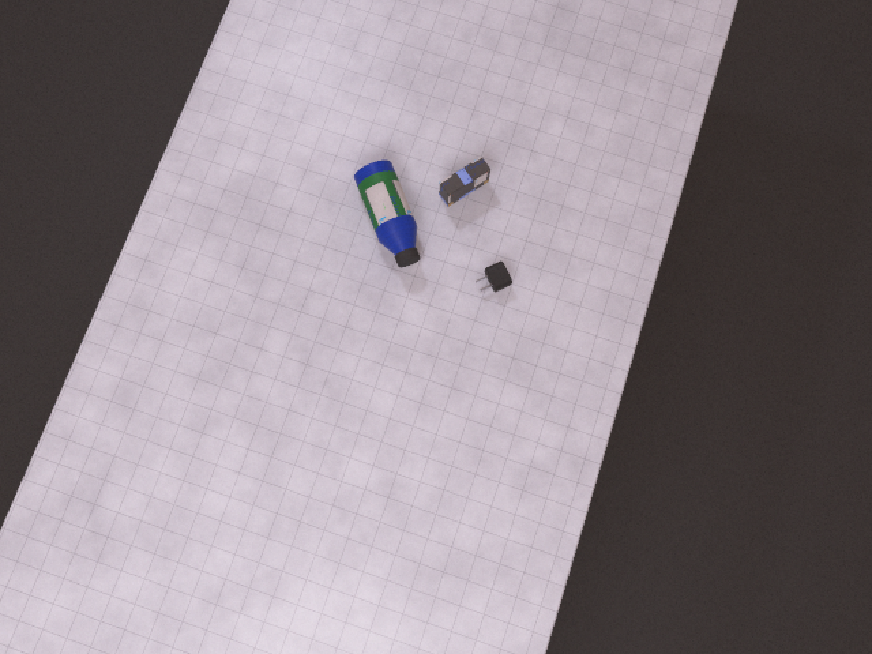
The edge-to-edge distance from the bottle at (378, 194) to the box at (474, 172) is 4.5 cm.
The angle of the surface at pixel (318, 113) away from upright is 90°.
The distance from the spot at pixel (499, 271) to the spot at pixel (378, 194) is 17.9 cm.
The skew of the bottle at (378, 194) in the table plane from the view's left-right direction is 69°.
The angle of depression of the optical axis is 78°.
